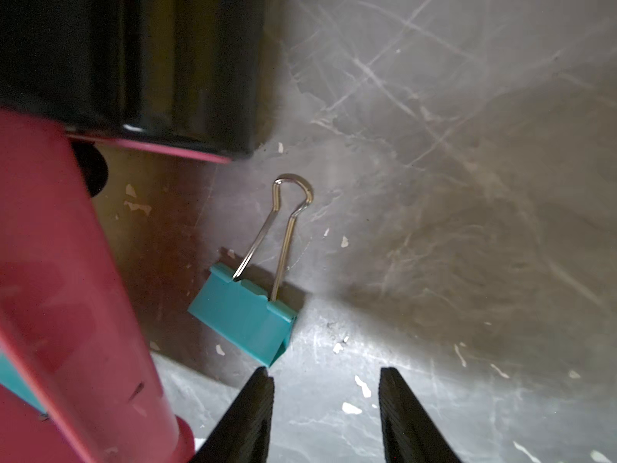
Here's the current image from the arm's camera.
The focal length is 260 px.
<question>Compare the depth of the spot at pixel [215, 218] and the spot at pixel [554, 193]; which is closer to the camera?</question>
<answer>the spot at pixel [554, 193]</answer>
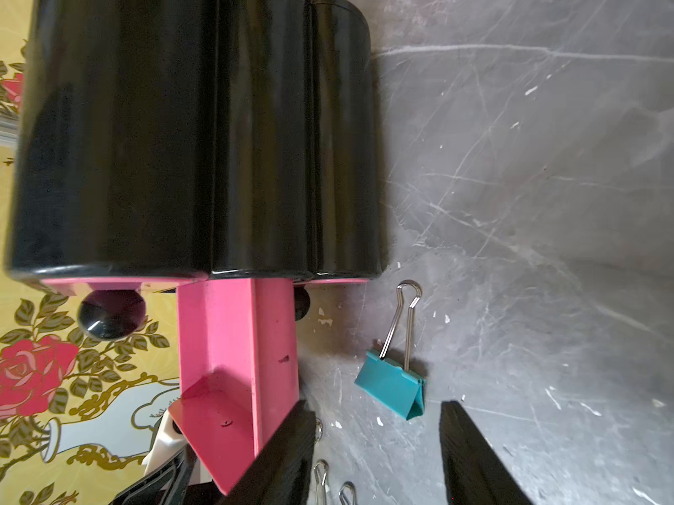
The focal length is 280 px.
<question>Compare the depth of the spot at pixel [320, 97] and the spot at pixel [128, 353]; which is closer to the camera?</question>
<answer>the spot at pixel [320, 97]</answer>
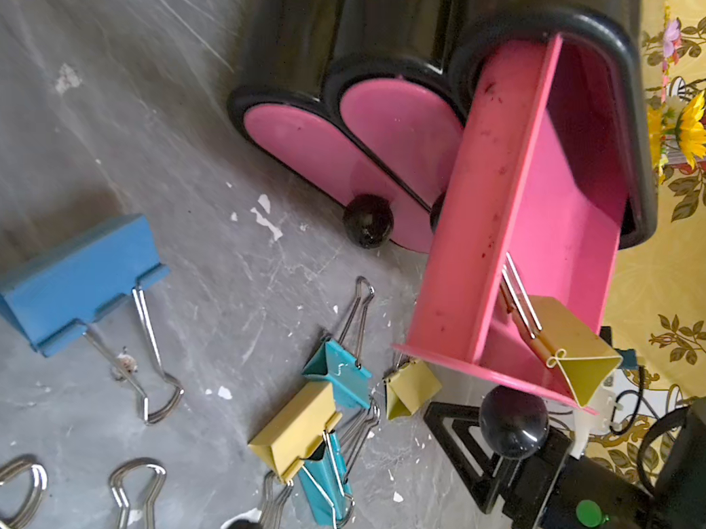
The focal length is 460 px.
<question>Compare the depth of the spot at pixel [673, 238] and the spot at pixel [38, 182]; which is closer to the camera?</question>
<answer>the spot at pixel [38, 182]</answer>
